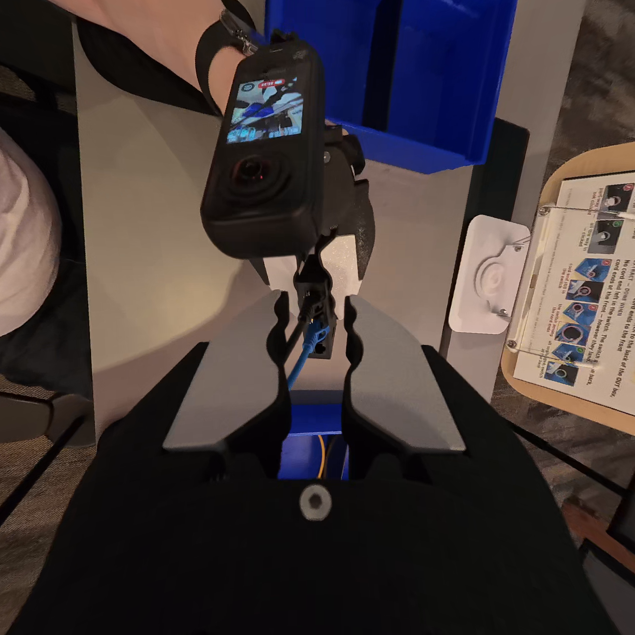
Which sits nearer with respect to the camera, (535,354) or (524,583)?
(524,583)

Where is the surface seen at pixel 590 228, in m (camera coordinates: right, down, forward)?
(0.349, -0.113, 0.340)

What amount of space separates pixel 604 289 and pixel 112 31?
0.635 m

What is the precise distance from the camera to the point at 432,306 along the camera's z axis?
20.15 inches

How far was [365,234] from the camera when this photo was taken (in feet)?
0.602

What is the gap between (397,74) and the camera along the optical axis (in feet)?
1.309

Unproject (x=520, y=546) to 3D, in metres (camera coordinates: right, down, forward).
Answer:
(0.036, 0.040, 0.047)

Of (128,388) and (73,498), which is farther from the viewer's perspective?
(128,388)

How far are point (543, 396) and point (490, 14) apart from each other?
0.527 meters

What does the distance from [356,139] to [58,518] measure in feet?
5.277

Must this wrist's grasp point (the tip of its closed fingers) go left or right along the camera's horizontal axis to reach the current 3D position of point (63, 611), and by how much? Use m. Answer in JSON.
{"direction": "left", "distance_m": 0.035}

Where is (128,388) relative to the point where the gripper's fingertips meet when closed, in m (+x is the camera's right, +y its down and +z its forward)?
(-0.265, 0.110, 0.230)

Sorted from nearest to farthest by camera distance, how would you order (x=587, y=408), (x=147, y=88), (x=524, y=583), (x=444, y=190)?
1. (x=524, y=583)
2. (x=147, y=88)
3. (x=587, y=408)
4. (x=444, y=190)

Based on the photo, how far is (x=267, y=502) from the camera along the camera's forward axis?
4.8 centimetres

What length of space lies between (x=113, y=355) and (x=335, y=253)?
1.133 ft

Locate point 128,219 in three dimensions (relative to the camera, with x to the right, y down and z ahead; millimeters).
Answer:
(-236, -122, 334)

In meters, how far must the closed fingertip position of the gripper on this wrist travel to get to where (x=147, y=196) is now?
0.320

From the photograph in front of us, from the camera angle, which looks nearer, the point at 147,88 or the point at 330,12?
the point at 147,88

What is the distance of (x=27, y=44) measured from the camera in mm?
342

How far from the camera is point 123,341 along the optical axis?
1.178 feet

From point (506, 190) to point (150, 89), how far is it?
1.934 feet

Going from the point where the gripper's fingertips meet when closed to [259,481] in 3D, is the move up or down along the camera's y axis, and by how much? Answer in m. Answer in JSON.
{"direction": "down", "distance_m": 0.042}

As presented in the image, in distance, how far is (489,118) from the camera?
13.81 inches

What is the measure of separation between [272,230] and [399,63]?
0.481 meters

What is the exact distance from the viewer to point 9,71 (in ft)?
2.605

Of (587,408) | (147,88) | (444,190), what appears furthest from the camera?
(444,190)

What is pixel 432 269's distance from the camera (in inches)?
19.44
